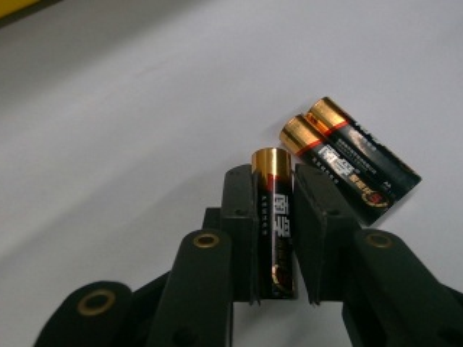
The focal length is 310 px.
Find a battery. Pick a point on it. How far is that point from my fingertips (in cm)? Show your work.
Where the fingertips would meet: at (268, 191), depth ≈ 11.2 cm
Battery: at (271, 159), depth ≈ 9.8 cm
Ahead = object depth - fingertip depth = 9.8 - 11.2 = -1.4 cm
Right of the fingertips ≈ -0.1 cm
Down from the fingertips ≈ -1.1 cm
Total distance = sqrt(ahead^2 + right^2 + down^2) = sqrt((-1.4)^2 + (-0.1)^2 + (-1.1)^2) = 1.8 cm
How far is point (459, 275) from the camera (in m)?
0.109
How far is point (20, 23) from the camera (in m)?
0.162
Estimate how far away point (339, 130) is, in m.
0.125
